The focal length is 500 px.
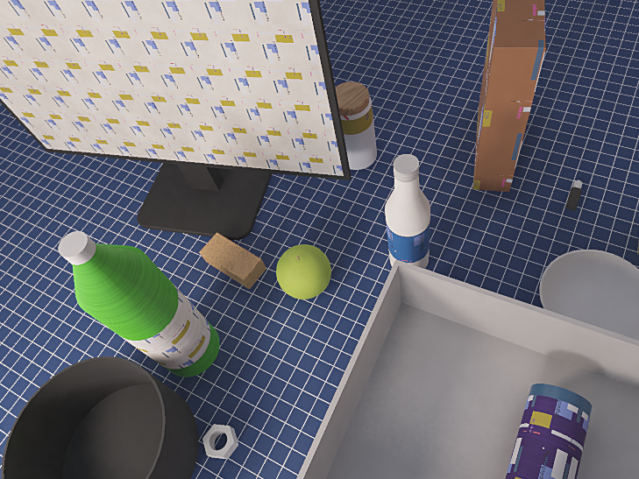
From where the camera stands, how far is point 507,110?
67.0cm

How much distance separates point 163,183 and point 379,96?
0.444m

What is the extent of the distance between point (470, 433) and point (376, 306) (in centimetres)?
20.4

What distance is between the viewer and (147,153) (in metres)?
0.838

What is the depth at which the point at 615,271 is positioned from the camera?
27.36 inches

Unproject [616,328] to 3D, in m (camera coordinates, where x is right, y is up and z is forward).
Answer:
(0.400, -0.120, 0.670)

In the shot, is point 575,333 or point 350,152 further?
point 350,152

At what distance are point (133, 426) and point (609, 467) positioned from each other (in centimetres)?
61.7

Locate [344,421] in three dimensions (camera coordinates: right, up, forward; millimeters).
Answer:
(32, -231, 640)

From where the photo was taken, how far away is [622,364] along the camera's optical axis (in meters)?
0.598

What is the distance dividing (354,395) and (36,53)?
24.56 inches

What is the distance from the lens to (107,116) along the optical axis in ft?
2.546

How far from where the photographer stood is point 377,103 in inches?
38.10

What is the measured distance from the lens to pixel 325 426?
55.9 cm

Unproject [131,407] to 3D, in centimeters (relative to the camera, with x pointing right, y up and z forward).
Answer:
(-26.8, -24.1, 73.0)

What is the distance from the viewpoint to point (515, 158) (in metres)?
0.744

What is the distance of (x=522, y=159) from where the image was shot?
84.4cm

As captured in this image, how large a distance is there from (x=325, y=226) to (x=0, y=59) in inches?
20.86

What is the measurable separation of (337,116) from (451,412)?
41.3 centimetres
